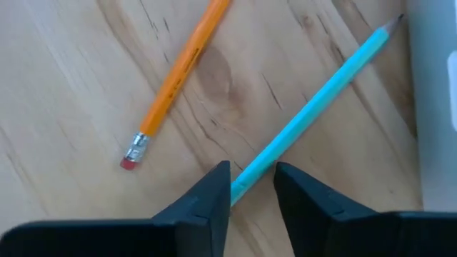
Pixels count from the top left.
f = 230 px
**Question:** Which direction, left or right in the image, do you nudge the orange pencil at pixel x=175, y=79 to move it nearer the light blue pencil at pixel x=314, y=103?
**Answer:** Right.

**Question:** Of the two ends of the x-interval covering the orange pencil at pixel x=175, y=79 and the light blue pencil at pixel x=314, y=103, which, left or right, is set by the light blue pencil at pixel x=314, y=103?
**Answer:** Right.

